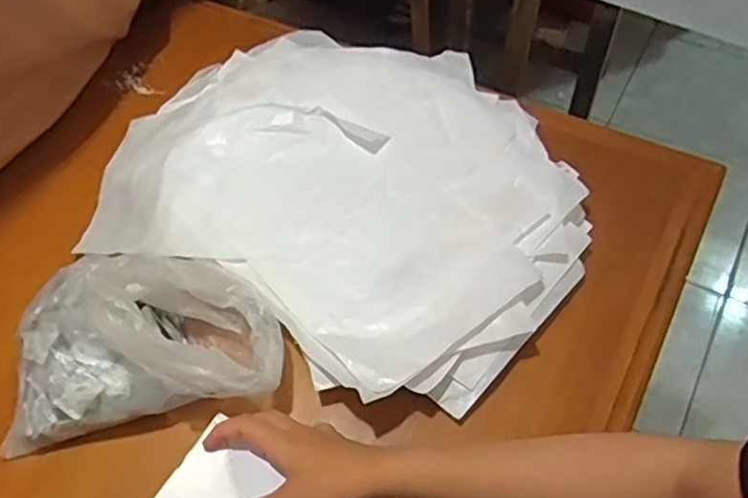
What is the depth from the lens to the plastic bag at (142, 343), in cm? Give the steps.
Edges: (15, 401), (282, 332)
True size across the line of sight ~ 25.7 cm
Size in the image = sqrt((282 - 15)**2 + (401 - 332)**2) = 276 px
Focal length ~ 670 px
Distance = focal length * true size / size in the image = 670 * 25.7 / 276 = 62.4 cm
